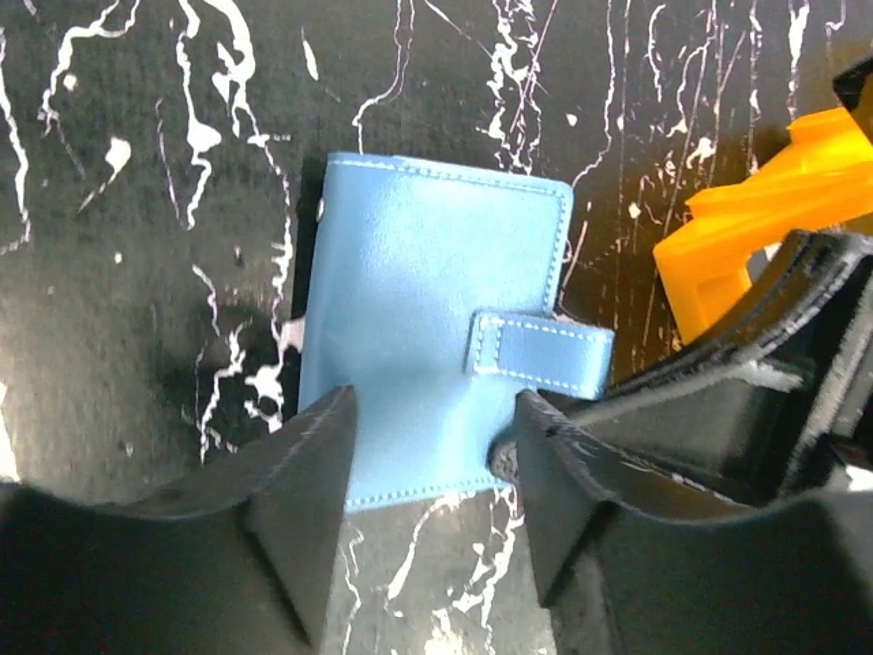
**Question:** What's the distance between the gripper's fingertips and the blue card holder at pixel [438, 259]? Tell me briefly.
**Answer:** Around 0.04 m to the blue card holder.

